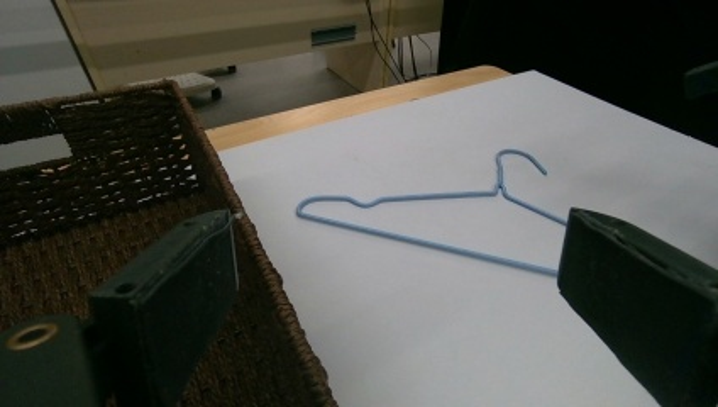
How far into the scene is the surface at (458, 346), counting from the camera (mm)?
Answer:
I'd estimate 268 millimetres.
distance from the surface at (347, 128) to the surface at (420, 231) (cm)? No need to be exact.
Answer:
21 centimetres
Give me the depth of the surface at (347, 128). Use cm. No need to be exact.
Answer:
The surface at (347, 128) sits about 50 centimetres away.
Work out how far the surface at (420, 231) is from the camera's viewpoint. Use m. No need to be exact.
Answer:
The surface at (420, 231) sits about 0.36 metres away.
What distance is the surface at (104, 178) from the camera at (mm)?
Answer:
329 millimetres, roughly.
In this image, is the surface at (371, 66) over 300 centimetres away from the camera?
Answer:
No
